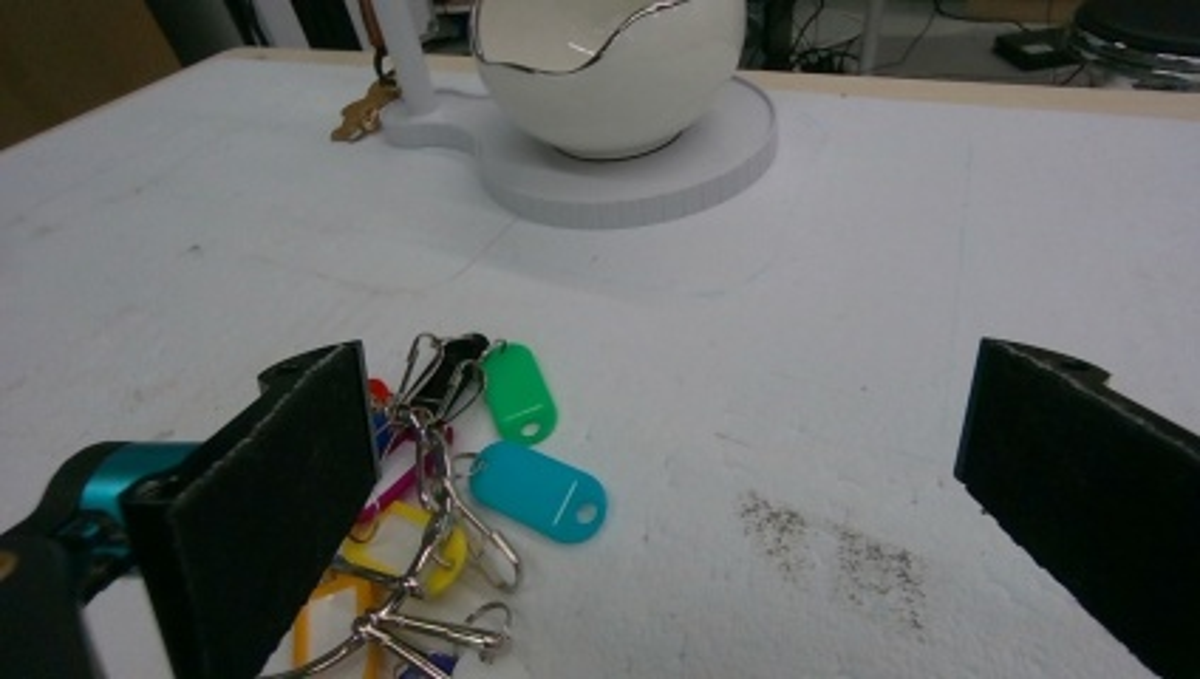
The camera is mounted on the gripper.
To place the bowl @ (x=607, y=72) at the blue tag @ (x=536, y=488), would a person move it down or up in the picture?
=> down
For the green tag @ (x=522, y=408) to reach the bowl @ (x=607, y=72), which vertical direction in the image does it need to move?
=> up
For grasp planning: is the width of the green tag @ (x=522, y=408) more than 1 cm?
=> Yes
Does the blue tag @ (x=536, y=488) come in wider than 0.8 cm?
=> Yes
